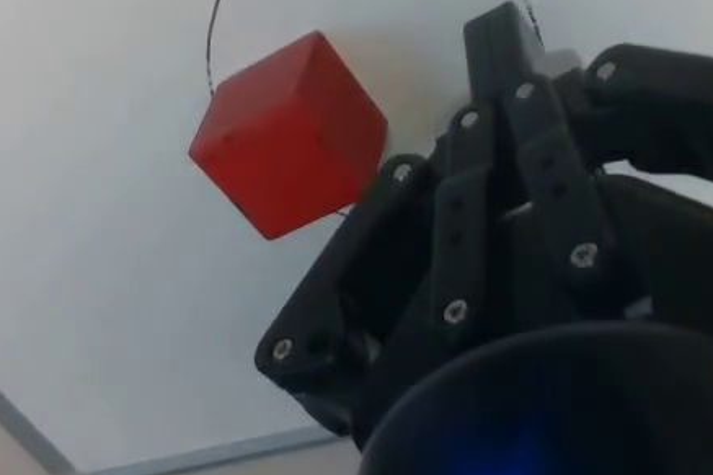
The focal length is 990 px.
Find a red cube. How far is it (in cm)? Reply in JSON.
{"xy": [287, 139], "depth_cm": 34.6}
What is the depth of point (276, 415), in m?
0.531
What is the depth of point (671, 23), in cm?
35.9
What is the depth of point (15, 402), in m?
0.544
